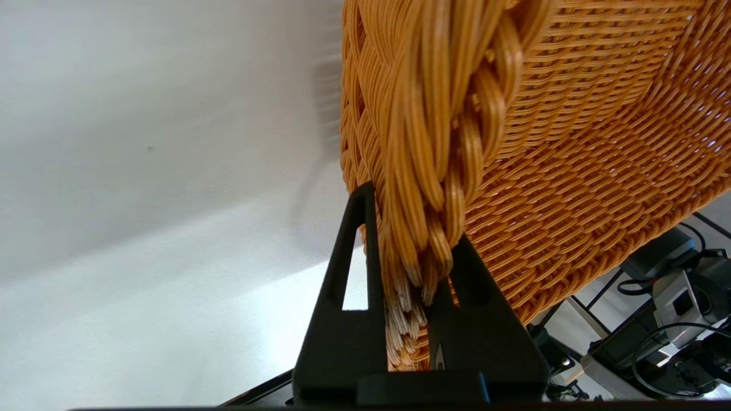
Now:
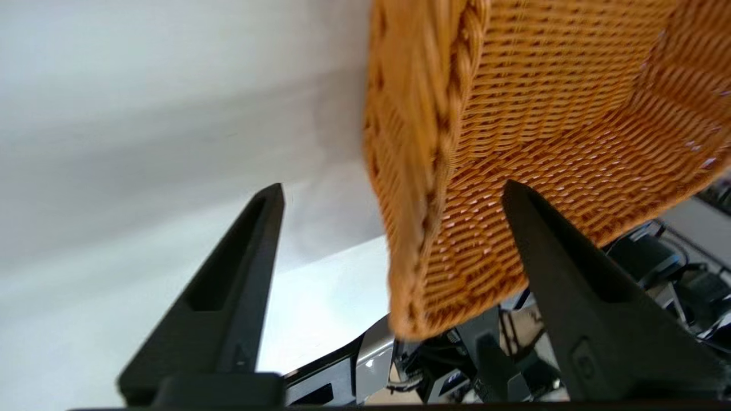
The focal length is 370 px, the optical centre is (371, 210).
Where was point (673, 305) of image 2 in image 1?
[687, 293]
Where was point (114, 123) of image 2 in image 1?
[32, 132]
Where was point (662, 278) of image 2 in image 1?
[676, 266]
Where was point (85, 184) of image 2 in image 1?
[10, 200]
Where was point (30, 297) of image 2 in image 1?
out of view
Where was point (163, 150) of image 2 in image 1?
[99, 159]
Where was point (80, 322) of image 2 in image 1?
[35, 342]
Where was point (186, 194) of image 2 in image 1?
[136, 205]
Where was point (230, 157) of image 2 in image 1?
[181, 162]
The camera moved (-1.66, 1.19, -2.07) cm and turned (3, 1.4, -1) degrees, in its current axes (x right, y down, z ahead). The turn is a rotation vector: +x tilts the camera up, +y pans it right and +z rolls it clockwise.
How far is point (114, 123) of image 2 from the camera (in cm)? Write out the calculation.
In image 1: (32, 132)
Lens distortion: small
Corrected for the turn = (32, 132) rotated by (-3, -1.4, 1) degrees = (20, 144)
Shift in x = 20 - 114 = -94 px
Pixels from centre = 20 - 371 = -351 px
Depth = (focal length × move right - pixels from centre × move ahead) / shift = (370 × (-1.66) - (-351) × (-2.07)) / (-94) = (-614.2 - 726.57) / (-94) = -1340.77 / (-94) = 14.3 cm
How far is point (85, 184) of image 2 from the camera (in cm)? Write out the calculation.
In image 1: (10, 200)
Lens distortion: small
Corrected for the turn = (10, 200) rotated by (-3, -1.4, 1) degrees = (-8, 213)
Shift in x = -8 - 85 = -93 px
Pixels from centre = -8 - 371 = -379 px
Depth = (focal length × move right - pixels from centre × move ahead) / shift = (370 × (-1.66) - (-379) × (-2.07)) / (-93) = (-614.2 - 784.53) / (-93) = -1398.73 / (-93) = 15.0 cm
